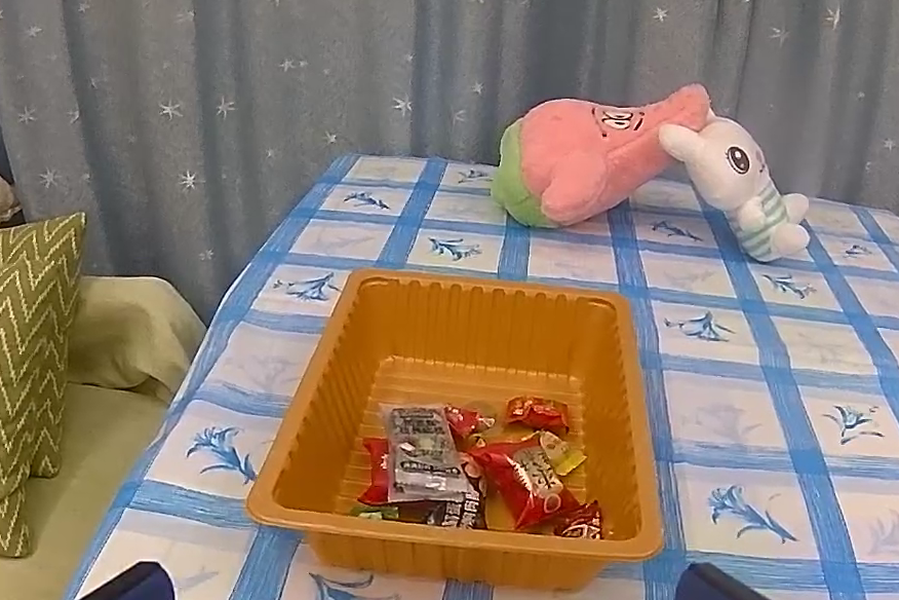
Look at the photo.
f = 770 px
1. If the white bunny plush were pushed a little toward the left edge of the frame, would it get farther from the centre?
no
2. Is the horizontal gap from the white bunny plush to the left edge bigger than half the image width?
yes
